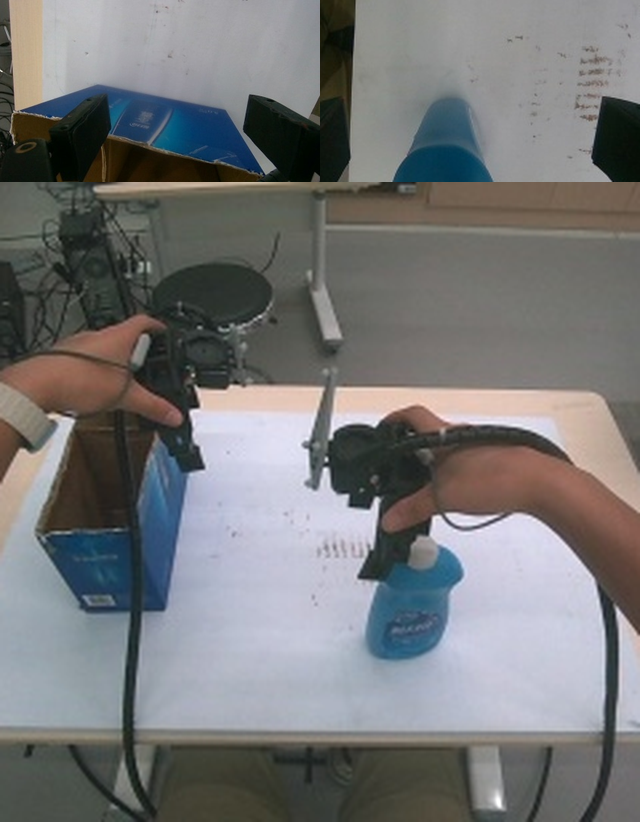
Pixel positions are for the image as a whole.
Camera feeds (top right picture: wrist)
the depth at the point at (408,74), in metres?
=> The point at (408,74) appears at a camera distance of 0.28 metres.
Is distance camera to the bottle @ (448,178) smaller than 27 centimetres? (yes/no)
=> yes
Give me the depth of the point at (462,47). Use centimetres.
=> In camera coordinates, the point at (462,47) has a depth of 28 centimetres.
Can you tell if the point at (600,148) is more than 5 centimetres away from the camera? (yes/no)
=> yes
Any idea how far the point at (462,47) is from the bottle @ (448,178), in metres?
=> A straight line from the point at (462,47) to the bottle @ (448,178) would be 0.18 metres long.
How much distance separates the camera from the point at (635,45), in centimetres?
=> The range from the camera to the point at (635,45) is 29 centimetres.
